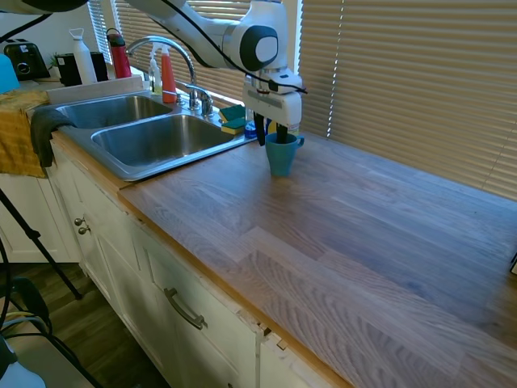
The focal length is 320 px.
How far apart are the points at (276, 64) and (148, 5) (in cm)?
32.0
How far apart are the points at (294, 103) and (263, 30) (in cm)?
16.4
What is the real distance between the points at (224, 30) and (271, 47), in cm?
9.7
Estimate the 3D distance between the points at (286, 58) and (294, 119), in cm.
13.6
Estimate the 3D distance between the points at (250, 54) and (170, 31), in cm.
15.7
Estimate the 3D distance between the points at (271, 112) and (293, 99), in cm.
8.1
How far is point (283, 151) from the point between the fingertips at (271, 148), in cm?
5.0
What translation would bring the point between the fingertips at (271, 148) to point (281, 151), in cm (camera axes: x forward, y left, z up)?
-4.1, -2.5, -1.4
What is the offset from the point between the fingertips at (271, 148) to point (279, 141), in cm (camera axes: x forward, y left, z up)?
-6.5, -2.0, 0.7
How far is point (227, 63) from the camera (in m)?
0.641
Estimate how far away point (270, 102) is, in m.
0.757
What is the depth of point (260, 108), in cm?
79.7
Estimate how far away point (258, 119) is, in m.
0.838
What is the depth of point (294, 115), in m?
0.714
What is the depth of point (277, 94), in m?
0.704
